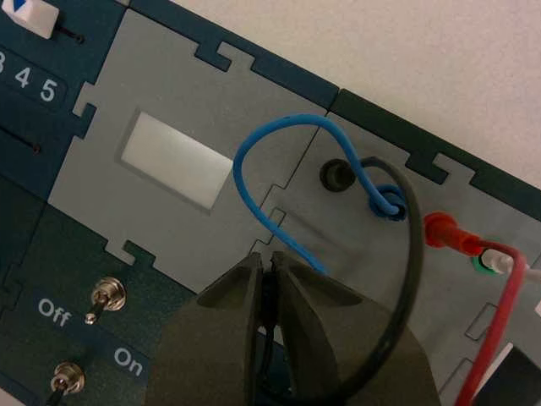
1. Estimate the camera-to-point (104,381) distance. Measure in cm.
17.7 cm.
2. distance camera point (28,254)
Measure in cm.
17.4 cm.
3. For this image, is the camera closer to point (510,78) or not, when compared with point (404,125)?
No.
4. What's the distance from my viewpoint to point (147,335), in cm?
17.1 cm.
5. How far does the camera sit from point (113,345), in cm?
17.4 cm.
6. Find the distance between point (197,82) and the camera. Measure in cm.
15.3 cm.
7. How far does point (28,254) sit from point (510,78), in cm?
28.7 cm.
